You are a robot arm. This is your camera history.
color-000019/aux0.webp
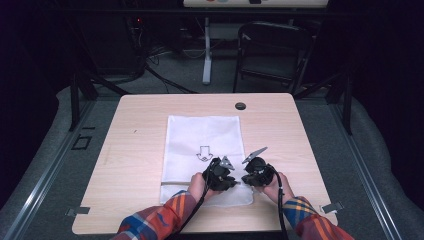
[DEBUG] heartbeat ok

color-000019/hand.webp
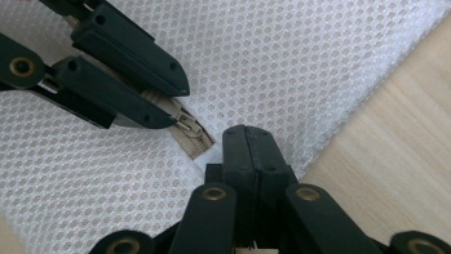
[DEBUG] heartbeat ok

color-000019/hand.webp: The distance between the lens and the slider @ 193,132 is 115mm.
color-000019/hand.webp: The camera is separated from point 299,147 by 113mm.
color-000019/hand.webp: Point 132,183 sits 113mm from the camera.
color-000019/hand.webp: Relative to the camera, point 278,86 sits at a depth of 118mm.
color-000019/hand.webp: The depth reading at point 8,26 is 132mm.
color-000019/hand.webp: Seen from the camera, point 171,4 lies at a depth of 128mm.
